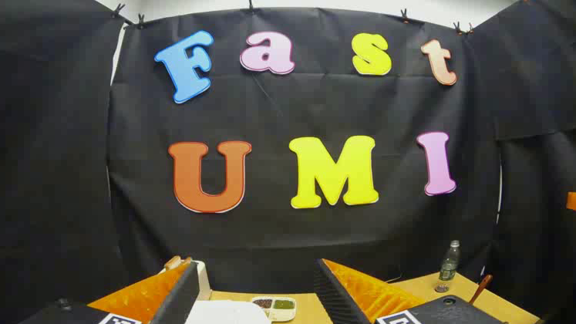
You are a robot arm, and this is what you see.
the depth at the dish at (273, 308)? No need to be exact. 68 centimetres
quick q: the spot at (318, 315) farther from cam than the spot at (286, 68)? nope
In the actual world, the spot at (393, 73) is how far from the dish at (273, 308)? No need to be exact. 116 centimetres
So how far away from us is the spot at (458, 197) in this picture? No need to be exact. 94 centimetres
